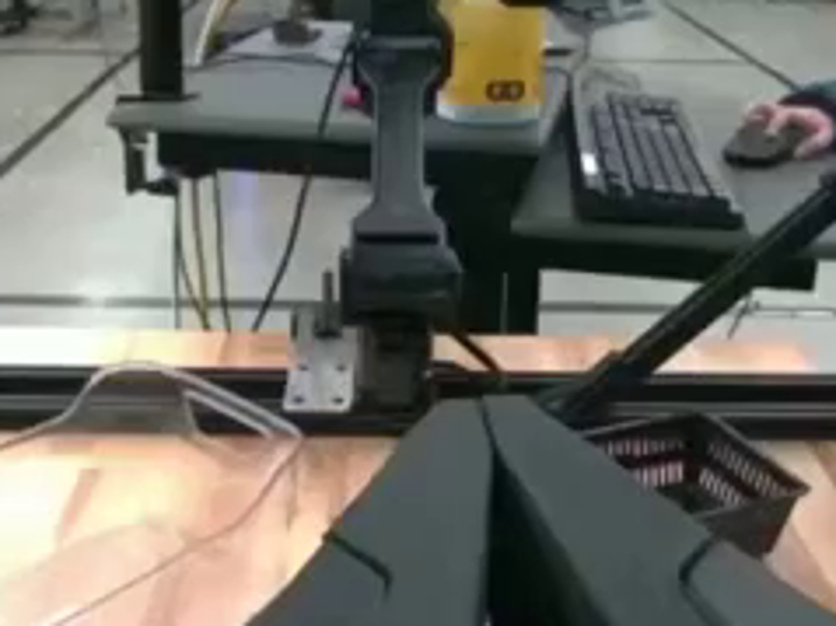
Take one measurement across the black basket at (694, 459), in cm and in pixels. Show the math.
Physical size ~ 12.1 cm
Edges: (638, 421), (784, 524)
Apparent size = sqrt((784 - 638)**2 + (524 - 421)**2) = 179 px
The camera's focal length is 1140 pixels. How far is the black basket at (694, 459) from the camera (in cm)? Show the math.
Depth = focal length * physical size / apparent size = 1140 * 12.1 / 179 = 77.1 cm
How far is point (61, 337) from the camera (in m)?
1.01
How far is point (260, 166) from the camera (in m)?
1.18
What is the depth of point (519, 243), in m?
1.12
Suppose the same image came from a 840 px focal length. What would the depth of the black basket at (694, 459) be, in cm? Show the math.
Depth = focal length * physical size / apparent size = 840 * 12.1 / 179 = 56.8 cm
